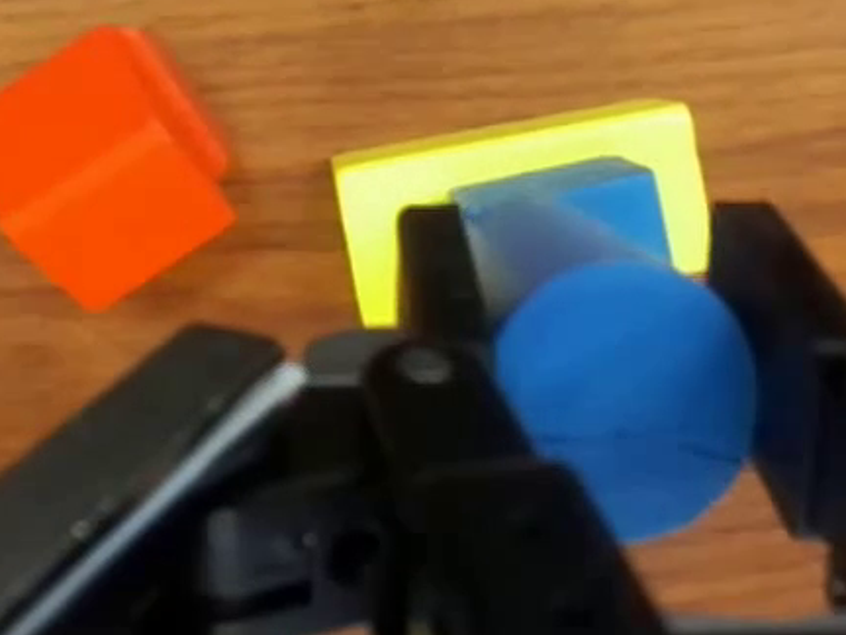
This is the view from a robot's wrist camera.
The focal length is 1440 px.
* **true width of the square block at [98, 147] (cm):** 4
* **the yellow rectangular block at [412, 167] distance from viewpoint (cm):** 25
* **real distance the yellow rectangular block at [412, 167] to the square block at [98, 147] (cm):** 5
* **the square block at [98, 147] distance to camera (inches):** 9
